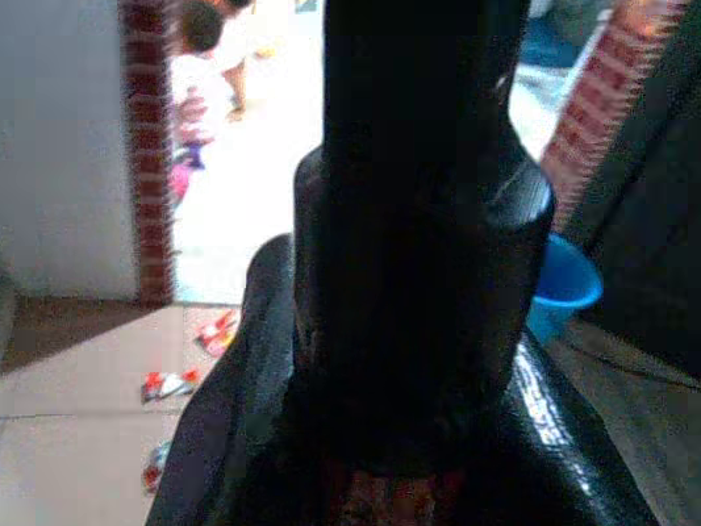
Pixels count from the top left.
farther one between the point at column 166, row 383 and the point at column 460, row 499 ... The point at column 166, row 383
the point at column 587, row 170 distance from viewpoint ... 111.7 centimetres
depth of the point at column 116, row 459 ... 83.8 centimetres
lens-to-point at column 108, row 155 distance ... 88.3 centimetres
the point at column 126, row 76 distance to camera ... 81.3 centimetres
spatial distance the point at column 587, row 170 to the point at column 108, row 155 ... 92.1 centimetres
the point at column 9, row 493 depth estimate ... 77.3 centimetres
